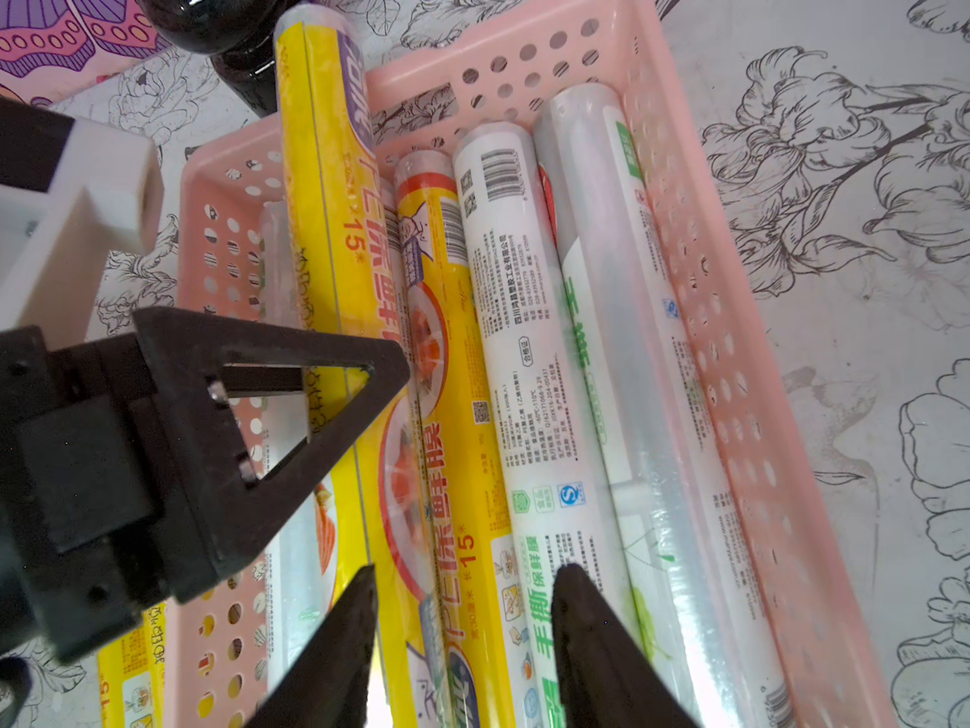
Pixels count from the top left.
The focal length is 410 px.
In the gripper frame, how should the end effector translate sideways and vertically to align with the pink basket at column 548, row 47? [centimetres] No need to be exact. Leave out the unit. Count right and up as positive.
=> 4, 13
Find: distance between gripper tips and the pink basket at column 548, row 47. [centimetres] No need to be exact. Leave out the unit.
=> 22
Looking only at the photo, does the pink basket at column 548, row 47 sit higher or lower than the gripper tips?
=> higher
